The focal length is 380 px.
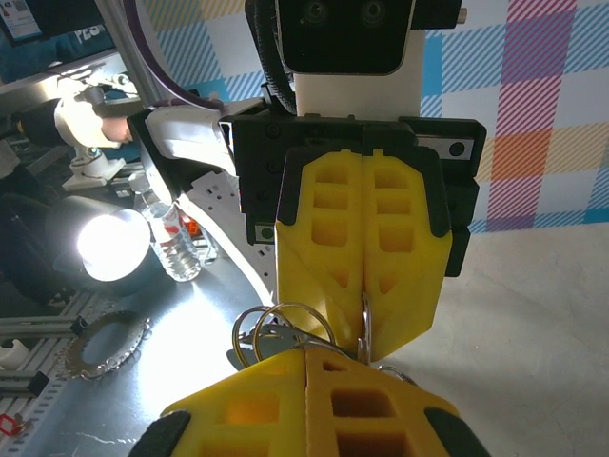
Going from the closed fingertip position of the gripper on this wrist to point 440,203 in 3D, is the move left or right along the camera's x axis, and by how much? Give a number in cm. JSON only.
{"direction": "right", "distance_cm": 4.0}

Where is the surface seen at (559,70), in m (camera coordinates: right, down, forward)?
(0.390, -0.238, 0.556)

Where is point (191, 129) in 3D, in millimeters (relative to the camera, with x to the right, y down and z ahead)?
(-105, -96, 361)

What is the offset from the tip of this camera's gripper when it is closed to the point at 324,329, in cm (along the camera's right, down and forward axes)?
(0.5, -0.9, 0.5)

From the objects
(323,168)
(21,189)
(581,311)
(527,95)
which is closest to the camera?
(323,168)

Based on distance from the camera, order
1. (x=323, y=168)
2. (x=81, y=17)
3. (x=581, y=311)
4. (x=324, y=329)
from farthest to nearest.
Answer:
(x=81, y=17)
(x=581, y=311)
(x=323, y=168)
(x=324, y=329)

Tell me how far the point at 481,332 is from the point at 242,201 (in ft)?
1.59

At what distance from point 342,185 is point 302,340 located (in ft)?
0.16

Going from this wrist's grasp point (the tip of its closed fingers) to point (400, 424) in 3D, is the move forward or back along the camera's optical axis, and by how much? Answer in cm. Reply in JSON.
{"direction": "back", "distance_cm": 3.3}

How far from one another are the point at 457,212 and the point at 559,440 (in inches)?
16.00

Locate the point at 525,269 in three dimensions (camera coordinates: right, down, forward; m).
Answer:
(0.363, 0.064, 0.597)

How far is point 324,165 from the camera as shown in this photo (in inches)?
4.76

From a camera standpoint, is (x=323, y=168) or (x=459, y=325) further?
(x=459, y=325)

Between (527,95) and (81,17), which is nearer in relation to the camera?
(527,95)

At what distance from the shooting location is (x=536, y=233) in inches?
25.85

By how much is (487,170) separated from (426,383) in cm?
39.6

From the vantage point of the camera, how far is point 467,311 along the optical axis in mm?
560

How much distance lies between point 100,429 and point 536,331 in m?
0.63

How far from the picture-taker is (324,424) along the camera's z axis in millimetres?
60

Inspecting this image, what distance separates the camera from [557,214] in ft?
2.33

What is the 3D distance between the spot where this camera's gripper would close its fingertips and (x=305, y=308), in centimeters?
1.6

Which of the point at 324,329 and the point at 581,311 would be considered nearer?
the point at 324,329

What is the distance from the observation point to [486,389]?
18.20 inches

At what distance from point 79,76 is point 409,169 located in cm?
89.1

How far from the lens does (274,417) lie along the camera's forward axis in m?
0.07

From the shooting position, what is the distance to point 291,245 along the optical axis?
0.335 ft

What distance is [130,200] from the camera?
119.2 cm
